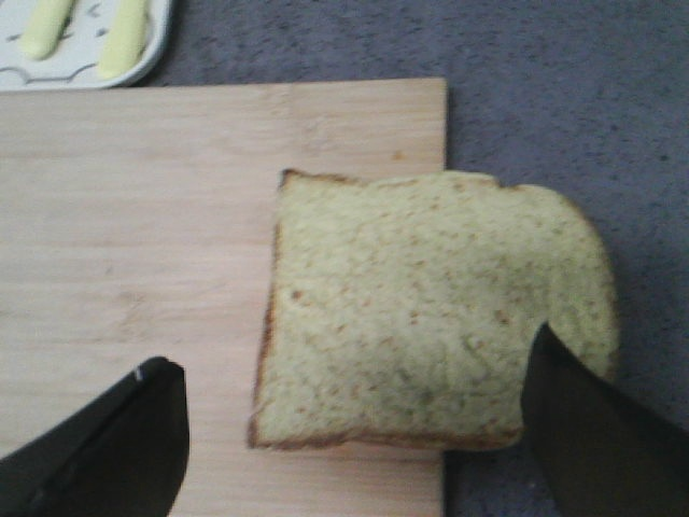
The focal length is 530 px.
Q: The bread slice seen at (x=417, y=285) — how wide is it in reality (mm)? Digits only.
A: 140
